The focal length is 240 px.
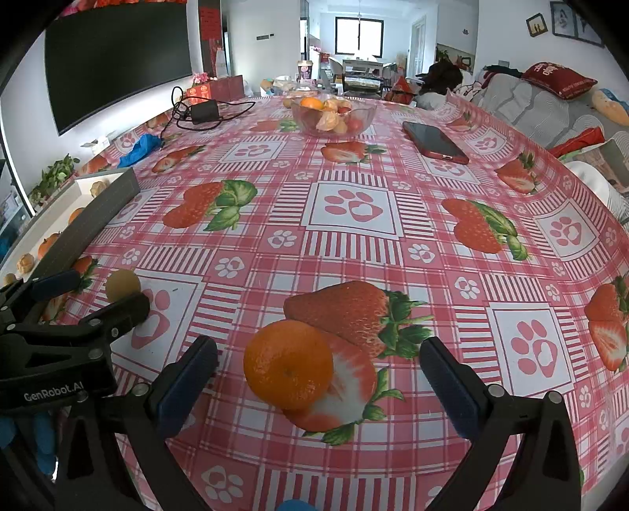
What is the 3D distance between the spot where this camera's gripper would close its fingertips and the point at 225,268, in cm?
7.3

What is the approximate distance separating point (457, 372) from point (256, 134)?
385 millimetres

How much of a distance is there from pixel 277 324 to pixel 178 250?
11.4cm

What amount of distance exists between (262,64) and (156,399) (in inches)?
202.73

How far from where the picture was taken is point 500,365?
0.10m

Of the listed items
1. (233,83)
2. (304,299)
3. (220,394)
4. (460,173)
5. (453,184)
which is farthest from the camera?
(233,83)

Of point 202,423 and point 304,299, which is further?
point 304,299

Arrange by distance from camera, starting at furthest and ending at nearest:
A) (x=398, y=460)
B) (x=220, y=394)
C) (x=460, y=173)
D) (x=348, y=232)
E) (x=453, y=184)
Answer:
(x=460, y=173) > (x=453, y=184) > (x=348, y=232) > (x=220, y=394) > (x=398, y=460)

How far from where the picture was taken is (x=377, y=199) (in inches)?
7.85

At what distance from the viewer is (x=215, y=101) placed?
428 millimetres

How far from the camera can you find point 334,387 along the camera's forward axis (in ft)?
0.33

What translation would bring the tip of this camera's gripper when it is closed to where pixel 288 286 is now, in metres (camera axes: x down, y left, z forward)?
(-0.026, 0.018, 0.009)

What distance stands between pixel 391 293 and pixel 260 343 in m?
0.08

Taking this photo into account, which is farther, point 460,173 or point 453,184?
point 460,173

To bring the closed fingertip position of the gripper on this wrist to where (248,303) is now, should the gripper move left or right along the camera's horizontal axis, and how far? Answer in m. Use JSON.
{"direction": "left", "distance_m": 0.039}

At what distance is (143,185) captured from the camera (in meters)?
0.24

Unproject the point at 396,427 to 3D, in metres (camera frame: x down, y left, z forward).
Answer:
(0.070, -0.035, 0.087)

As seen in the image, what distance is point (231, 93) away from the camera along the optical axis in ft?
6.96

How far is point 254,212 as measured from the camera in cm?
18.7

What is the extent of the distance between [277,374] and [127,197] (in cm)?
27.7

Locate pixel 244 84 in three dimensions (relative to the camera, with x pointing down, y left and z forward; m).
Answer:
(-2.511, 0.994, 2.511)

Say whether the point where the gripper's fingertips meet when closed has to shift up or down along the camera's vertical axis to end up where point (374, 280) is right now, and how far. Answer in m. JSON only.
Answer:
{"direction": "up", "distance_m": 0.029}

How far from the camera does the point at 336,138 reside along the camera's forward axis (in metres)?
0.30

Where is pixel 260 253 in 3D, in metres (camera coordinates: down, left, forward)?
(-0.010, 0.038, 0.157)

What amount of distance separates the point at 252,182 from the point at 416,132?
284 mm

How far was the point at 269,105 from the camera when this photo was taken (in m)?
0.49

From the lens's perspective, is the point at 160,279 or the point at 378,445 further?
the point at 160,279
